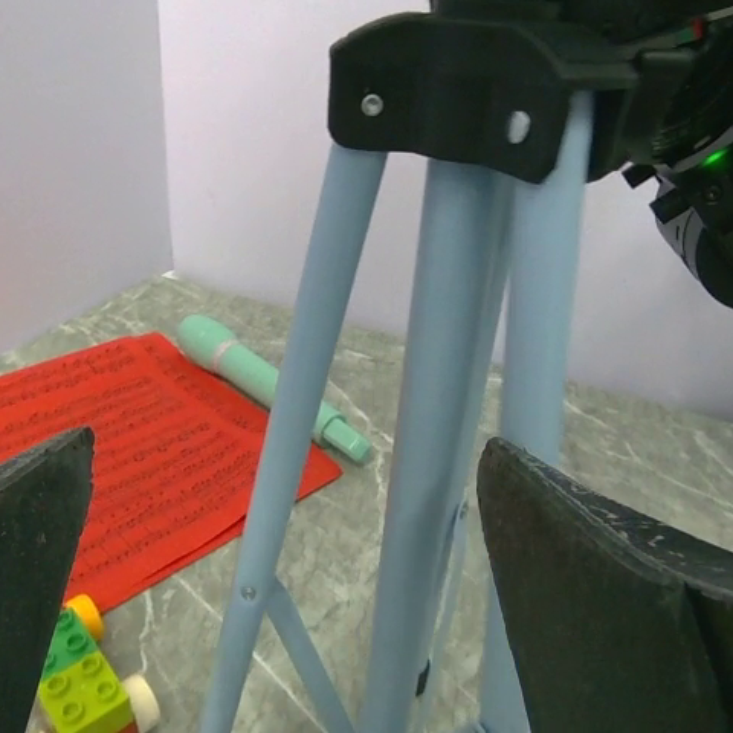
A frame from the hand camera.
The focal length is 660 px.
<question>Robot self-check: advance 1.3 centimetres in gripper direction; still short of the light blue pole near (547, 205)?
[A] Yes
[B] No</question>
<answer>[A] Yes</answer>
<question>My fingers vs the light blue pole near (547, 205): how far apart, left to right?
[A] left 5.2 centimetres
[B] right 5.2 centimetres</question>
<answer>[B] right 5.2 centimetres</answer>
